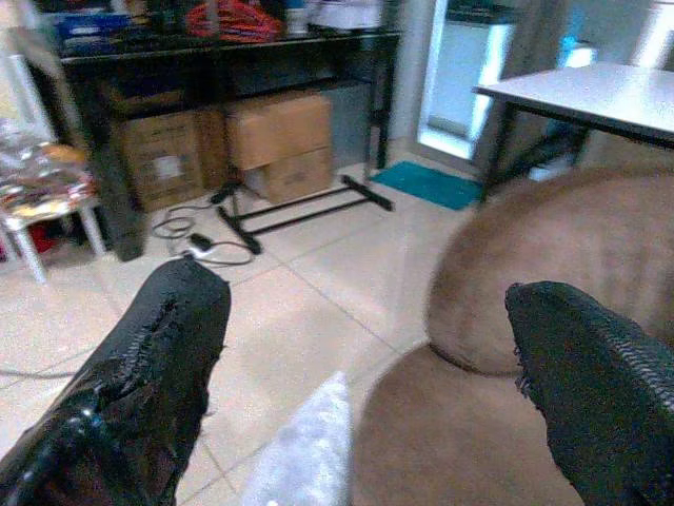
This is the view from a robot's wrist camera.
Q1. How much distance lies between the sofa seen at column 548, row 254 and the pillow seen at column 305, row 459, point to point in mm? No need to be exact.
A1. ~440 mm

Q2. Quick one: depth of the pillow seen at column 305, row 459 in mm? No need to be exact.
A2. ~579 mm

Q3. Given pixel column 218, row 18 and pixel column 302, row 442, return the one farther from the camera.
A3. pixel column 218, row 18

Q4. Give me the range from the camera to the sofa seen at column 548, row 254. Give it in mm. No need to be exact.
A4. ~608 mm

Q5. What's the front-to-back distance from pixel column 477, row 316 to pixel column 369, row 317, relative to the camera in mm? No need to be exact.
A5. ~682 mm

Q6. Pixel column 631, row 259 is how far from the camera in mm? No need to be exact.
A6. ~592 mm

